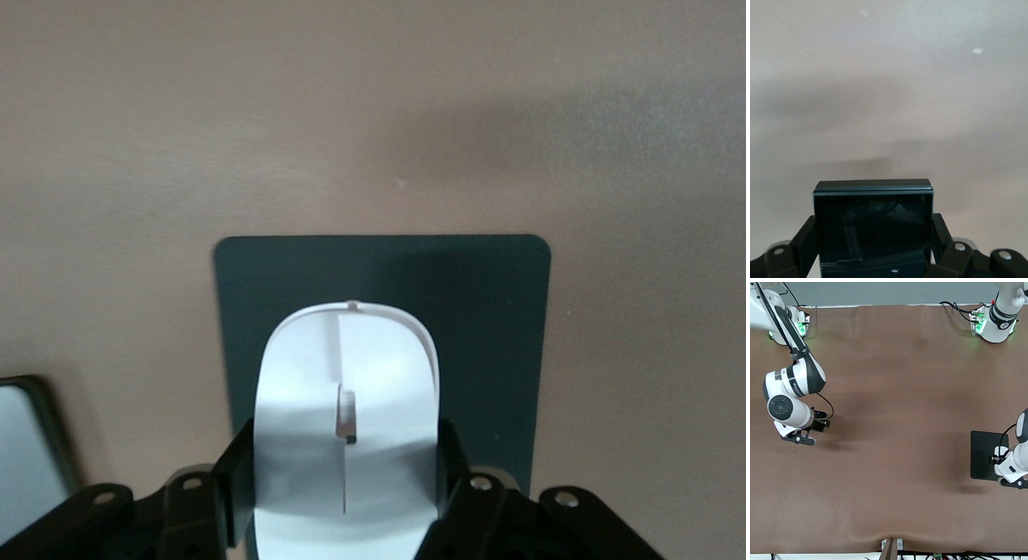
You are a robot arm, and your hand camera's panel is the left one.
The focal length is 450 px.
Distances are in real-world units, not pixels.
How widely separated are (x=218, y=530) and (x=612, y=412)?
21.5cm

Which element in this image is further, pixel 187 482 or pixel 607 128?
pixel 607 128

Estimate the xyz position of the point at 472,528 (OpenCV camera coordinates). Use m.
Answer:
(0.019, 0.049, 0.090)

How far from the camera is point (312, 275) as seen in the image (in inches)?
8.81

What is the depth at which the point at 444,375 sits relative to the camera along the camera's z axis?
0.23 metres

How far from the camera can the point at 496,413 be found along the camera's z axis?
23.8cm

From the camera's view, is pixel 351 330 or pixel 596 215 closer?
pixel 351 330

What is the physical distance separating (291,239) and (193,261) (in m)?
0.05

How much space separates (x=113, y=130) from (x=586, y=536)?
24.1 centimetres

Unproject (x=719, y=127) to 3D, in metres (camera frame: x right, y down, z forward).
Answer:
(0.152, -0.070, 0.199)

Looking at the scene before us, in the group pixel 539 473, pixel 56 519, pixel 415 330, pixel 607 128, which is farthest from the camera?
pixel 539 473

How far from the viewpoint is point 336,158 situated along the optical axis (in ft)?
0.69

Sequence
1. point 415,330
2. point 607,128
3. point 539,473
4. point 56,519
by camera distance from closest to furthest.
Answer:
point 56,519 < point 415,330 < point 607,128 < point 539,473

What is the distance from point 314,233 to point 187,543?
0.15 metres

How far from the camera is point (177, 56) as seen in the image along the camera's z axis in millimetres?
202

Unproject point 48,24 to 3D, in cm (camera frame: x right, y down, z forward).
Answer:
(-14.7, -11.6, 20.1)

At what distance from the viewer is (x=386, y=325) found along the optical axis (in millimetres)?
129

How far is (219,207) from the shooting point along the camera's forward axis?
0.716 ft

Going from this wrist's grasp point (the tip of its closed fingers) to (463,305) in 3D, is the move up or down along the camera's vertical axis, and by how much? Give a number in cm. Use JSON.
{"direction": "up", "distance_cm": 5.2}

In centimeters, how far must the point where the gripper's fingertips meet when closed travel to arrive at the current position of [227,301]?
10.7

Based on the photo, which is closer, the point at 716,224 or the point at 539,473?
the point at 716,224

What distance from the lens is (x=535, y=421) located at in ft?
0.78

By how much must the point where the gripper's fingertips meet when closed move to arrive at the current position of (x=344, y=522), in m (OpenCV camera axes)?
(0.001, 0.010, -0.028)

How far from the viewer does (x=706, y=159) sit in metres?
0.20

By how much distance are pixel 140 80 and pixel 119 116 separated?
0.02 meters

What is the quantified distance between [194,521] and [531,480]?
207 millimetres

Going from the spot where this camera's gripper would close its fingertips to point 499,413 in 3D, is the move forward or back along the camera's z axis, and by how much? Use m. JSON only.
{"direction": "forward", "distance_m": 0.074}
